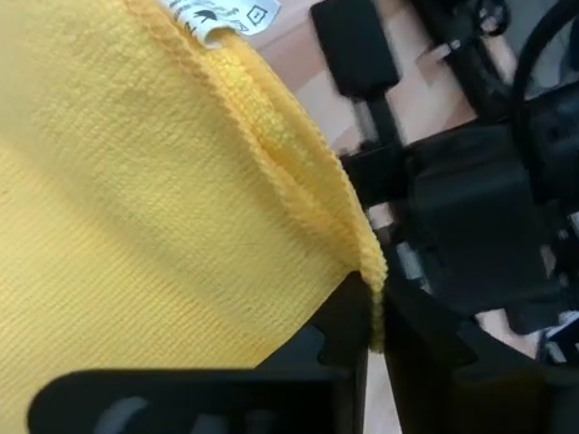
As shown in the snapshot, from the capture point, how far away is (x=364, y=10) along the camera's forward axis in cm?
15.3

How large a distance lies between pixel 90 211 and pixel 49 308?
0.121 feet

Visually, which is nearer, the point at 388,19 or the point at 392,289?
the point at 392,289

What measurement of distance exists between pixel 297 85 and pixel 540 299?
205mm

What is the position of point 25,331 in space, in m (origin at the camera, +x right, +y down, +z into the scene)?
(-0.090, 0.039, 0.148)

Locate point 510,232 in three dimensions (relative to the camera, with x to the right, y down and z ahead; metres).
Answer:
(0.067, 0.005, 0.115)

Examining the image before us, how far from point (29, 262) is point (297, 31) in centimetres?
21.9

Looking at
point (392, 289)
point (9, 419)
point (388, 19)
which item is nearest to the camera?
point (392, 289)

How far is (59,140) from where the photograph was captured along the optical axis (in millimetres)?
149

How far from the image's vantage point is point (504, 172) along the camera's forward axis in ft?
0.373

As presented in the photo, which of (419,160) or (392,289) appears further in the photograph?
(419,160)

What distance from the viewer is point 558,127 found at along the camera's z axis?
0.472ft

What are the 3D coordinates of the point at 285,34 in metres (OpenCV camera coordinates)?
(-0.002, -0.124, 0.275)

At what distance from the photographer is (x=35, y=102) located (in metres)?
0.147

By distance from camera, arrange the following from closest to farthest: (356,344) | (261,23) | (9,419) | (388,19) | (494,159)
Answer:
(356,344) → (494,159) → (9,419) → (261,23) → (388,19)

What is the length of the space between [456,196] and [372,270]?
0.133 feet

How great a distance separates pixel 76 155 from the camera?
0.149 meters

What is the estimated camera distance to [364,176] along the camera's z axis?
0.546 ft

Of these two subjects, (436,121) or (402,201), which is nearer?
(402,201)

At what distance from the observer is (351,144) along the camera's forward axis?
29.2 centimetres

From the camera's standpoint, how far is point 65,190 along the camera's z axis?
0.502 feet

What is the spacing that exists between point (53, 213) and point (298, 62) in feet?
0.609
